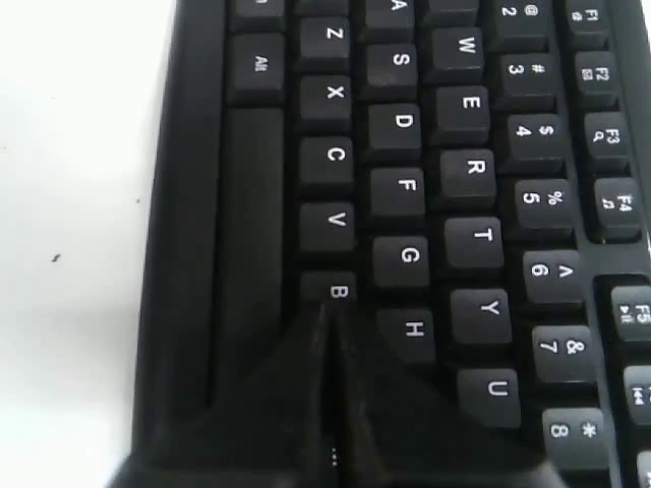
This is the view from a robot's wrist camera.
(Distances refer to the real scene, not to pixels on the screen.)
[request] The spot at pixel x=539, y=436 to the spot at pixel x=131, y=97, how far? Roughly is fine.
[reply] around 15 centimeters
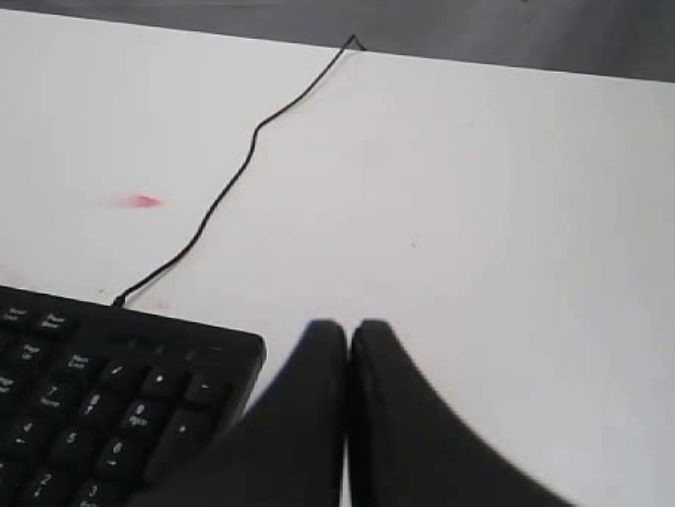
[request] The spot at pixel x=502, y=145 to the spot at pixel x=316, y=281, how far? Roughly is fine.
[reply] around 22 centimeters
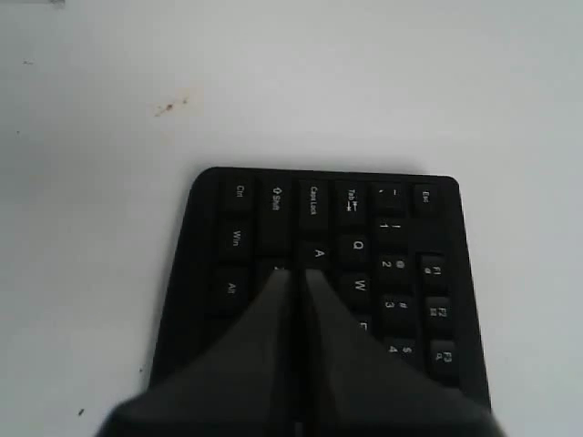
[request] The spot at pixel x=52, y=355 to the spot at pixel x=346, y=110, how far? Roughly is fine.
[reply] around 20 centimeters
